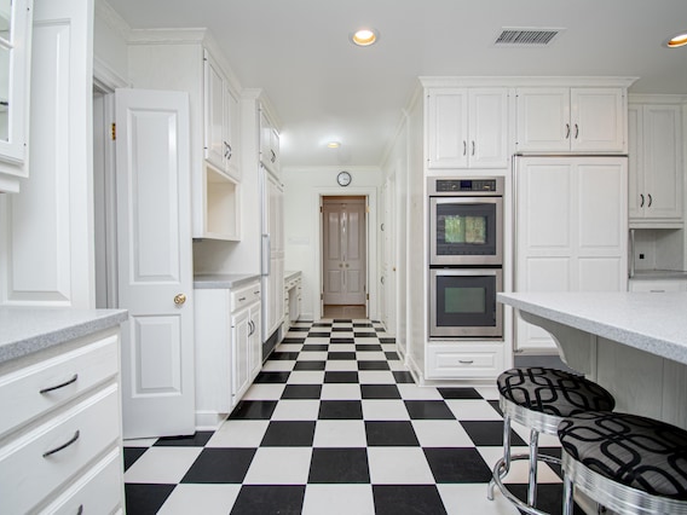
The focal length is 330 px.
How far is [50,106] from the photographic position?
1142 mm

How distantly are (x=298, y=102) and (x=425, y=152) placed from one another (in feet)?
4.38

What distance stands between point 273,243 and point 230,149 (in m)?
1.06

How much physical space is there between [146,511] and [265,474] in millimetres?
492

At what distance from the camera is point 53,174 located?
115 centimetres

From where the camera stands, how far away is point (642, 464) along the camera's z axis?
2.17 ft

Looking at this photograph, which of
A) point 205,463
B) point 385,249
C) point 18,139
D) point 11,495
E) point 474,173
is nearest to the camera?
point 11,495

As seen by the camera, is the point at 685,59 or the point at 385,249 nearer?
the point at 685,59

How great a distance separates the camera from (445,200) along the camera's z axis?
2.57m

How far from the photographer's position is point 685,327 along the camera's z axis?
0.75 m

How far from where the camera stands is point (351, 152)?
180 inches

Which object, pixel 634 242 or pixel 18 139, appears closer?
pixel 18 139

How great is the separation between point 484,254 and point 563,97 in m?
1.41

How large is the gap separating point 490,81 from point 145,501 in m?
3.38

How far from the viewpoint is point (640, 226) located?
290 cm

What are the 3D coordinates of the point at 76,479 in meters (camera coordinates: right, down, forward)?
(-0.71, 0.59, 0.88)

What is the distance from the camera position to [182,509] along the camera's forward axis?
1.38 metres

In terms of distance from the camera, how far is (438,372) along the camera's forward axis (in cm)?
259

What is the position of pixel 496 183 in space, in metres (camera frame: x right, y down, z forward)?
(1.21, -0.59, 2.57)

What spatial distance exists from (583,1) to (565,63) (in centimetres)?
67

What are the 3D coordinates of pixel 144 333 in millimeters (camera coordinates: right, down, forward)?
(-1131, 430, 1874)

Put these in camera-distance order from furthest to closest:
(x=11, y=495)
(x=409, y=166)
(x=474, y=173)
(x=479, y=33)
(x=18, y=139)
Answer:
(x=409, y=166) > (x=474, y=173) > (x=479, y=33) > (x=18, y=139) > (x=11, y=495)

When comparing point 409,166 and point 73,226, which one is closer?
point 73,226
